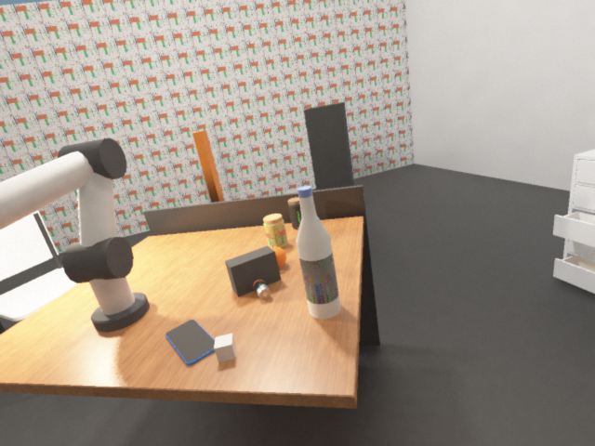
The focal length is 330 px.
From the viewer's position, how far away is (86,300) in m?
1.056

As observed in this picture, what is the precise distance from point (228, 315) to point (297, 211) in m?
0.560

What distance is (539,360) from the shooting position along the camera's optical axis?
1361mm

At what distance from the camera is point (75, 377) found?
2.349ft

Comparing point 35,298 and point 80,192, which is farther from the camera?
point 35,298

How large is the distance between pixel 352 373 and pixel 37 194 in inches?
30.11

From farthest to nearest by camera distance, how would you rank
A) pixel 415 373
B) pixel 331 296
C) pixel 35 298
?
pixel 35 298 > pixel 415 373 > pixel 331 296

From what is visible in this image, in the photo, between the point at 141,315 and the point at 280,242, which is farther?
the point at 280,242

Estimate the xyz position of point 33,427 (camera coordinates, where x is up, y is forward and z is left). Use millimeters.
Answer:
(-923, 1491, 1191)

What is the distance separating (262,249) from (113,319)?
1.385 ft

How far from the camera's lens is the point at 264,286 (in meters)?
0.878

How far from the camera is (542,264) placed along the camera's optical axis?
1989mm

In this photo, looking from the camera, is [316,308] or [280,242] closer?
[316,308]

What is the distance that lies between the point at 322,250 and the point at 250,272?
28.9 cm

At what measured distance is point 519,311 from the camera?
1645 millimetres

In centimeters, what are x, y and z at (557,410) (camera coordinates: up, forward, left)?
(-65.4, 115.6, -90.7)

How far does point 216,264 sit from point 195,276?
0.086m

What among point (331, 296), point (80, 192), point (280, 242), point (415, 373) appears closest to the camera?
point (331, 296)

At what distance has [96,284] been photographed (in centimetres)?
84.4

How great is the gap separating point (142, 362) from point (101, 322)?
21.2 cm

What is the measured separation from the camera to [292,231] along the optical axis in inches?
51.56

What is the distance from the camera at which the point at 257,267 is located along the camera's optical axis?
36.14 inches

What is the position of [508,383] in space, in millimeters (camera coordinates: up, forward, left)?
(-623, 1287, -818)
